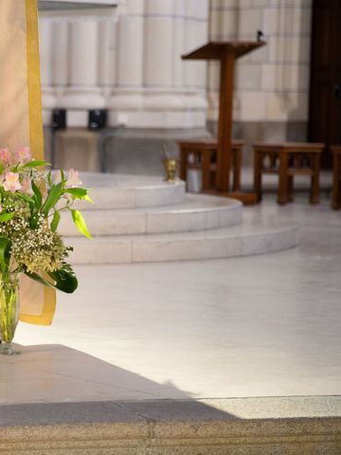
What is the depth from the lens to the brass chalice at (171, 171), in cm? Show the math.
Edges: (169, 157), (172, 182)
Real size across the view ≈ 19.9 cm
Apparent size = √((172 − 169)² + (182 − 157)²) = 25 px
Focal length ≈ 1190 px
Depth = focal length × real size / apparent size = 1190 × 19.9 / 25 = 947.2 cm
